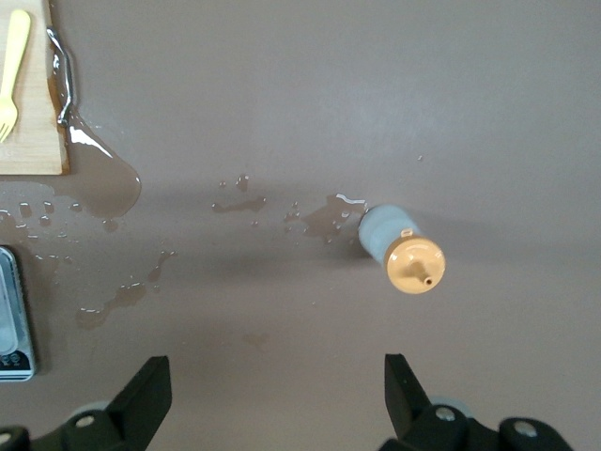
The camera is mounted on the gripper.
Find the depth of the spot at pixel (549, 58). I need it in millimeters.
Roughly 438 mm from the viewpoint.
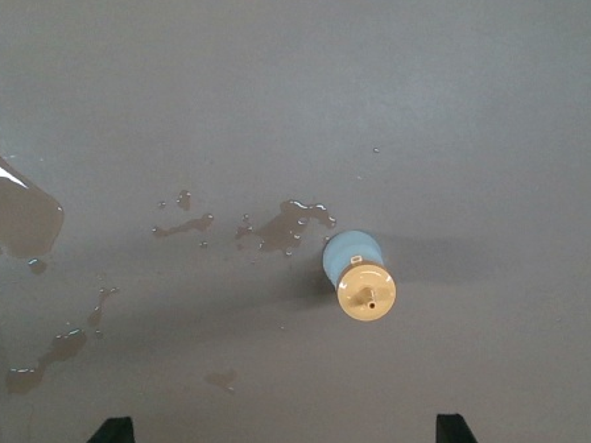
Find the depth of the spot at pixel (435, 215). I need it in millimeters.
Roughly 607 mm from the viewpoint.
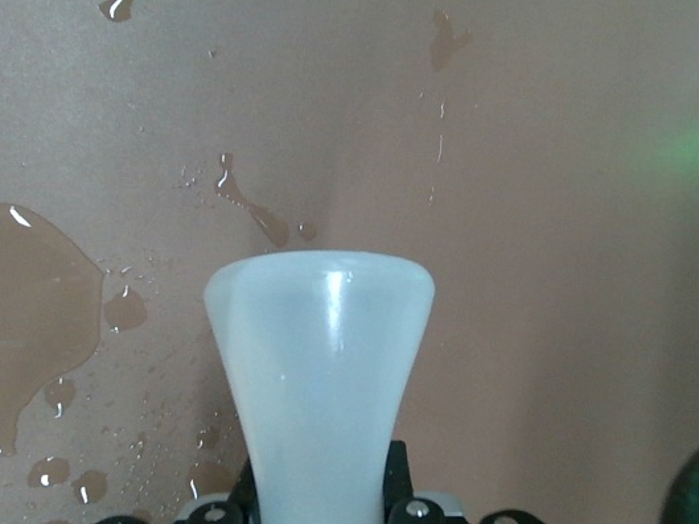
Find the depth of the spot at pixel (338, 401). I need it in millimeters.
Roughly 132 mm from the viewpoint.
